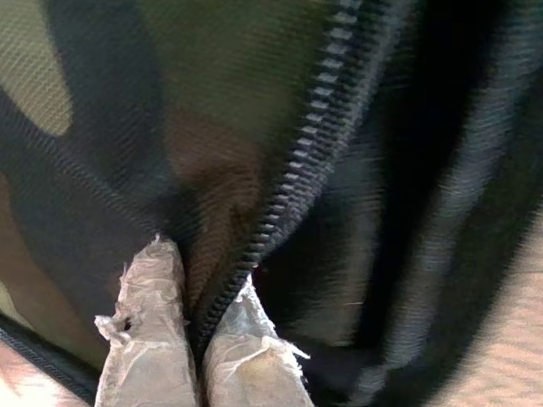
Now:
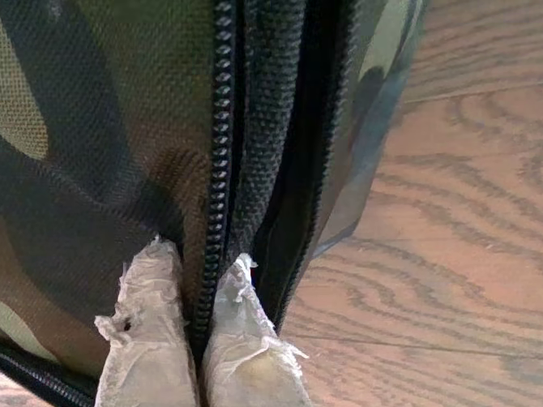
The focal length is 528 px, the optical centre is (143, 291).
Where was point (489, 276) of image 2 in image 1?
out of view
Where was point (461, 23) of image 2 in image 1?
out of view
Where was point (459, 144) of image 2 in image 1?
out of view
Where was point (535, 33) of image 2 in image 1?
out of view
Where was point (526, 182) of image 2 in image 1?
out of view
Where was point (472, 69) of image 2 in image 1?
out of view
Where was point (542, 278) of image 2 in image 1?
out of view
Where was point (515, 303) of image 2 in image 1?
out of view
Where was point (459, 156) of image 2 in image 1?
out of view
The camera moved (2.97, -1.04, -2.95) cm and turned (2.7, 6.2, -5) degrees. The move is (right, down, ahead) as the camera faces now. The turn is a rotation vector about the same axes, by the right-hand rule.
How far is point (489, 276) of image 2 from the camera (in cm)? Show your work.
In image 1: out of view, so can't triangulate
Depth by eye ≈ 24.5 cm
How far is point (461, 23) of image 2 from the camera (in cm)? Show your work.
In image 1: out of view, so can't triangulate
Depth by eye ≈ 20.7 cm
